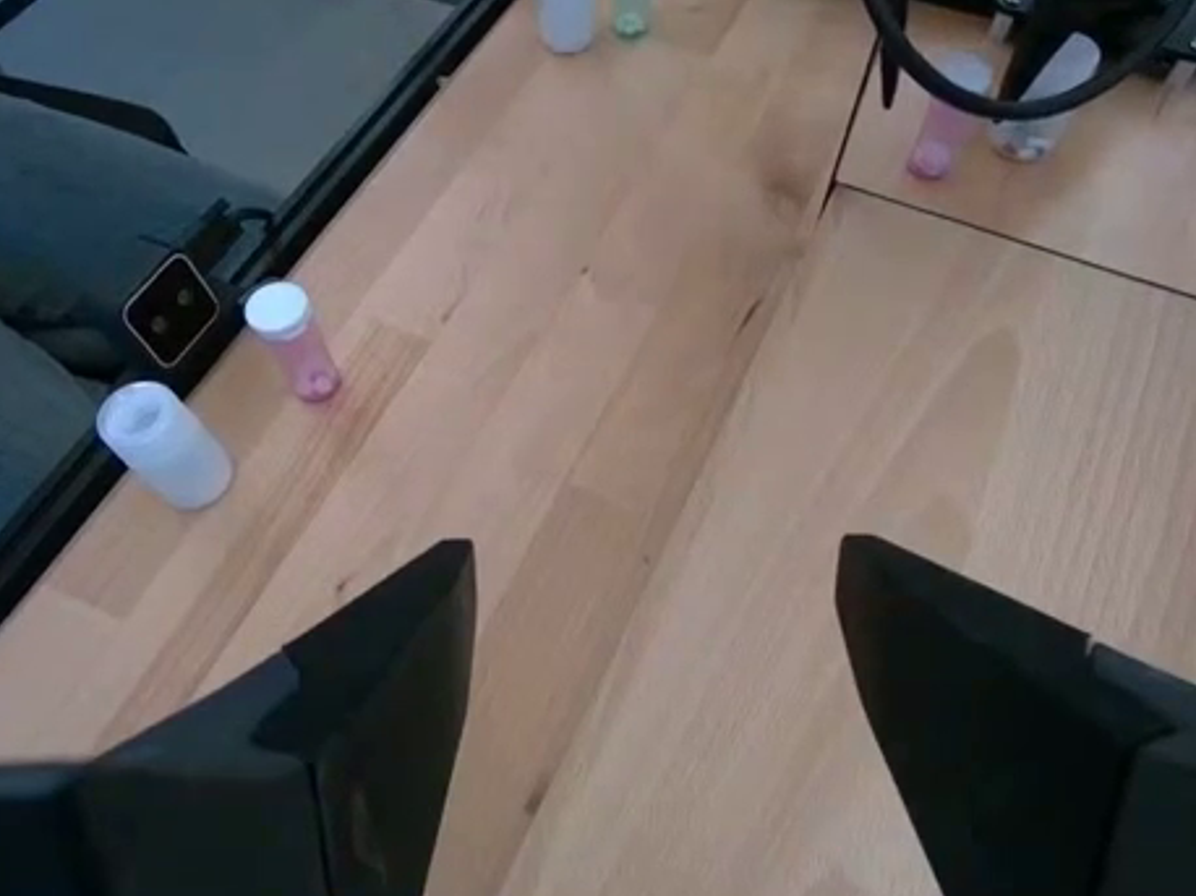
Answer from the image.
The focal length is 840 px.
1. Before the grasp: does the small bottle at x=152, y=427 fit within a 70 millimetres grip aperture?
Yes.
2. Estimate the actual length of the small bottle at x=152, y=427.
65 millimetres.
